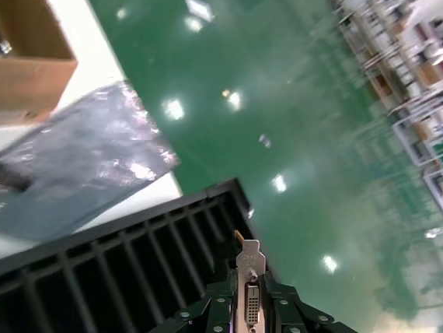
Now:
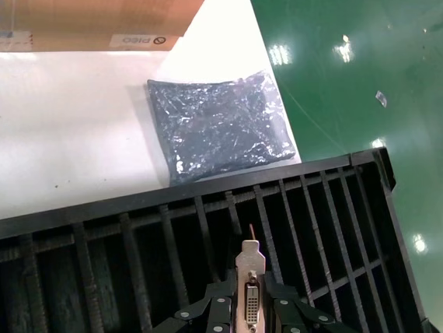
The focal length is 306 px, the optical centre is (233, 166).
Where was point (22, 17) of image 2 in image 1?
out of view
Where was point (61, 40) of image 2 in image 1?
out of view
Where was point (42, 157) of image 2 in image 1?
out of view
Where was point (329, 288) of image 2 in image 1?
hidden
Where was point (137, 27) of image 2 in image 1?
[4, 106]
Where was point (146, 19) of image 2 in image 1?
[13, 98]
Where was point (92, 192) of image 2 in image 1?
out of view
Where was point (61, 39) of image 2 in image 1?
out of view
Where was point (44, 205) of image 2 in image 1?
out of view
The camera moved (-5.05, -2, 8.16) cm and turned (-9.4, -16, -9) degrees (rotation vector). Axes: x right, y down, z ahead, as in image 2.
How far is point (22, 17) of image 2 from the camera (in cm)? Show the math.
In image 1: out of view, so can't triangulate
Depth by eye: about 32.1 cm
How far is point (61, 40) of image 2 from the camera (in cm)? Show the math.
In image 1: out of view, so can't triangulate
Depth by eye: about 38.1 cm
